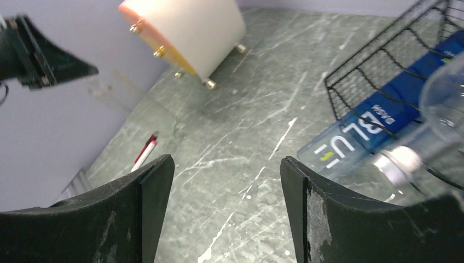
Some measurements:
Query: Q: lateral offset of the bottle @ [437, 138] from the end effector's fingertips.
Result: 176 millimetres to the right
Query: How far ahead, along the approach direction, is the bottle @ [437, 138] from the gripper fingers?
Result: approx. 42 millimetres
